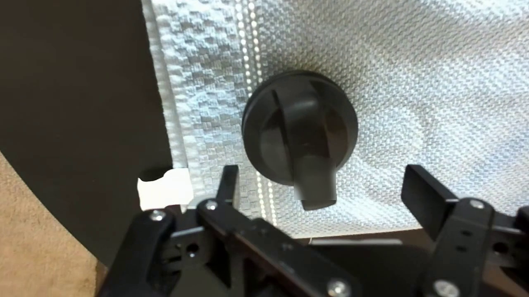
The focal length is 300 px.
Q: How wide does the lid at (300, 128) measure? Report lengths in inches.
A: Around 3.0 inches across.
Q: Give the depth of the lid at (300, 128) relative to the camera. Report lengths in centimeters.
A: 17.0 centimeters from the camera.
